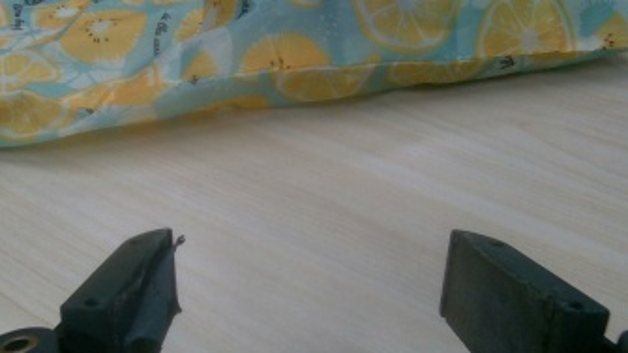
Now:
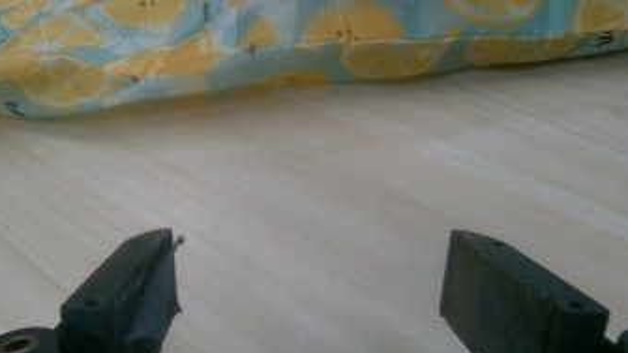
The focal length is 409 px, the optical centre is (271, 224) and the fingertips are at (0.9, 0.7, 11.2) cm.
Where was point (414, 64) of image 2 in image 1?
[343, 88]
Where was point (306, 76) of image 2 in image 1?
[248, 101]
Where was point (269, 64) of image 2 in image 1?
[211, 93]
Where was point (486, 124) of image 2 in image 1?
[412, 140]
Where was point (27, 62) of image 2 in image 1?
out of view
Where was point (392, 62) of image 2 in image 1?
[323, 87]
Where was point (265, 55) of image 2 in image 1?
[206, 85]
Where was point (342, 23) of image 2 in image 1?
[274, 54]
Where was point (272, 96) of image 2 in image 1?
[219, 121]
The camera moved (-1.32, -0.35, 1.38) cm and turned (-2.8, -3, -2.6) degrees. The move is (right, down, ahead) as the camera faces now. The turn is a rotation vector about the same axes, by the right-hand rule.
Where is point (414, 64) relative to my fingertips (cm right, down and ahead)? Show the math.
Match in image 1: (343, 88)
Lens distortion: small
Corrected for the turn = (343, 88) rotated by (2.8, 3, 2.6) degrees = (374, 68)
Parallax in x = 374 - 414 = -40 px
Pixels from centre = 374 - 271 = 103 px
Depth = (focal length * move right - pixels from centre * move ahead) / parallax = (409 * (-1.32) - 103 * 1.38) / (-40) = (-539.88 - 142.14) / (-40) = -682.02 / (-40) = 17.1 cm
Right of the camera = (x - centre x) * depth / focal length = (414 - 271) * 17.1 / 409 = 6.0 cm
Down from the camera = (y - centre y) * depth / focal length = (64 - 224) * 17.1 / 409 = -6.7 cm
Offset = (right, down, depth) - fingertips = (6.0, -6.7, 17.1) - (0.9, 0.7, 11.2) = (5.1, -7.4, 5.9) cm
If I closed now, would that point be between the fingertips? no
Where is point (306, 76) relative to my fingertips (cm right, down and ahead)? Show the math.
Match in image 1: (248, 101)
Lens distortion: small
Corrected for the turn = (248, 101) rotated by (2.8, 3, 2.6) degrees = (275, 79)
Parallax in x = 275 - 306 = -31 px
Pixels from centre = 275 - 271 = 4 px
Depth = (focal length * move right - pixels from centre * move ahead) / parallax = (409 * (-1.32) - 4 * 1.38) / (-31) = (-539.88 - 5.52) / (-31) = -545.4 / (-31) = 17.6 cm
Right of the camera = (x - centre x) * depth / focal length = (306 - 271) * 17.6 / 409 = 1.5 cm
Down from the camera = (y - centre y) * depth / focal length = (76 - 224) * 17.6 / 409 = -6.4 cm
Offset = (right, down, depth) - fingertips = (1.5, -6.4, 17.6) - (0.9, 0.7, 11.2) = (0.6, -7.1, 6.4) cm
If I closed now, would that point be between the fingertips? no
